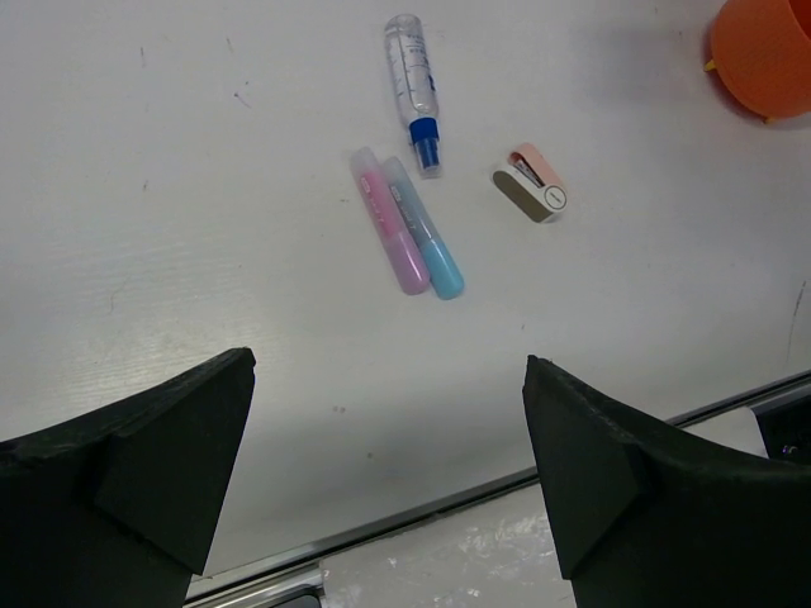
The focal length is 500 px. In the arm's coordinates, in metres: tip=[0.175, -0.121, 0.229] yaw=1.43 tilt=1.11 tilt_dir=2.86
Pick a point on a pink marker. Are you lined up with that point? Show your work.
Pink marker: pixel (403, 253)
Where the gripper would land if it went straight down: (311, 392)
Offset right in the image ≈ 0.062 m
Offset up in the image ≈ 0.105 m
Image right, in the arm's axes = (cos(yaw), sin(yaw)) = (cos(1.43), sin(1.43)) = (0.140, 0.990)
Image up, in the arm's axes = (-sin(yaw), cos(yaw)) = (-0.990, 0.140)
Move = offset right · image right + offset up · image up = 0.062 · (0.140, 0.990) + 0.105 · (-0.990, 0.140) = (-0.095, 0.076) m
Target = tip + move = (0.175, -0.121) + (-0.095, 0.076) = (0.080, -0.045) m
Length of the move = √((-0.095)² + 0.076²) = 0.122 m
Lined up (within 0.02 m)? 0.122 ≥ 0.02, so no
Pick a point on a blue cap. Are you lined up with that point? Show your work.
Blue cap: pixel (423, 129)
Where the gripper would land if it went straight down: (311, 392)
Offset right in the image ≈ 0.074 m
Offset up in the image ≈ 0.205 m
Image right, in the arm's axes = (cos(yaw), sin(yaw)) = (cos(1.43), sin(1.43)) = (0.140, 0.990)
Image up, in the arm's axes = (-sin(yaw), cos(yaw)) = (-0.990, 0.140)
Move = offset right · image right + offset up · image up = 0.074 · (0.140, 0.990) + 0.205 · (-0.990, 0.140) = (-0.193, 0.102) m
Target = tip + move = (0.175, -0.121) + (-0.193, 0.102) = (-0.018, -0.019) m
Length of the move = √((-0.193)² + 0.102²) = 0.218 m
Lined up (within 0.02 m)? 0.218 ≥ 0.02, so no
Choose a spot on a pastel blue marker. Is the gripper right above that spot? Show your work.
Pastel blue marker: pixel (446, 278)
Where the gripper would land if it went straight down: (311, 392)
Offset right in the image ≈ 0.096 m
Offset up in the image ≈ 0.088 m
Image right, in the arm's axes = (cos(yaw), sin(yaw)) = (cos(1.43), sin(1.43)) = (0.140, 0.990)
Image up, in the arm's axes = (-sin(yaw), cos(yaw)) = (-0.990, 0.140)
Move = offset right · image right + offset up · image up = 0.096 · (0.140, 0.990) + 0.088 · (-0.990, 0.140) = (-0.074, 0.107) m
Target = tip + move = (0.175, -0.121) + (-0.074, 0.107) = (0.101, -0.014) m
Length of the move = √((-0.074)² + 0.107²) = 0.130 m
Lined up (within 0.02 m)? 0.130 ≥ 0.02, so no
